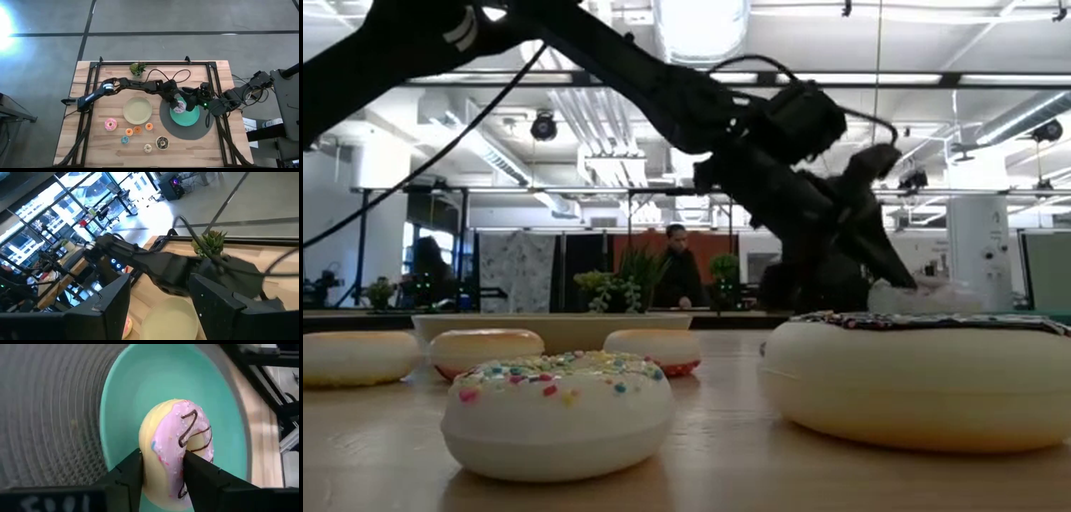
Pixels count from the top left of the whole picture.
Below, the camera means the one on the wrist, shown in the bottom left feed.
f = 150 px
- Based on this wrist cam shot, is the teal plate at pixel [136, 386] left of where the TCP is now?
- Yes
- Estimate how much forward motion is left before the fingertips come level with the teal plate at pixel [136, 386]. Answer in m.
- 0.060 meters
